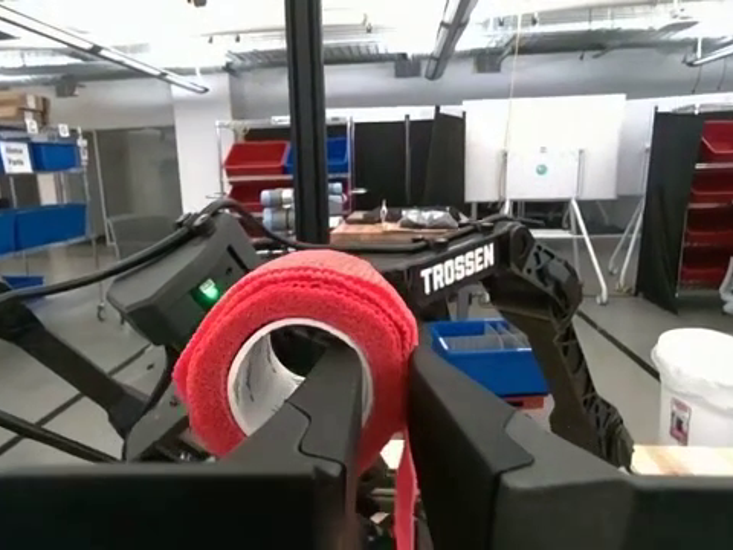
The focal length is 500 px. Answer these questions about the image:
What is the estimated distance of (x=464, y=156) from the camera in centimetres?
443.2

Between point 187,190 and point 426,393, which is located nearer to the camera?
point 426,393

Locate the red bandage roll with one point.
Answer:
(292,355)

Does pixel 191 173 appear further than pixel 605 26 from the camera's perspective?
Yes

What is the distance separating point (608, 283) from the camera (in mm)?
4714

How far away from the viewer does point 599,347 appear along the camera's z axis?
350.5cm

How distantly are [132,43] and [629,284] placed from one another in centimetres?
506.7

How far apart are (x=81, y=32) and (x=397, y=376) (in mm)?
4980

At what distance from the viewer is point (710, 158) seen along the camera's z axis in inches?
154.10

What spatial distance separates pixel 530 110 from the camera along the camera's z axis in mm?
4504

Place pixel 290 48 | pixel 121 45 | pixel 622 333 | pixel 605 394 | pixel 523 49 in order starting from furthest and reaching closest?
pixel 523 49
pixel 121 45
pixel 622 333
pixel 605 394
pixel 290 48

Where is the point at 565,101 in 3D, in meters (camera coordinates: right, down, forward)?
(1.769, -1.544, 4.484)

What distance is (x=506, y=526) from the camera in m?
0.058

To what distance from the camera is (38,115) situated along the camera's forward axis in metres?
3.444

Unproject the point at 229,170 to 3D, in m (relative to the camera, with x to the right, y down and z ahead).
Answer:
(-1.161, -0.885, 4.113)

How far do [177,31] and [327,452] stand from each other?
5.024 meters

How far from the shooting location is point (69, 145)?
3.679 metres

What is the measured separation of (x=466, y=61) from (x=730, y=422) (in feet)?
13.612
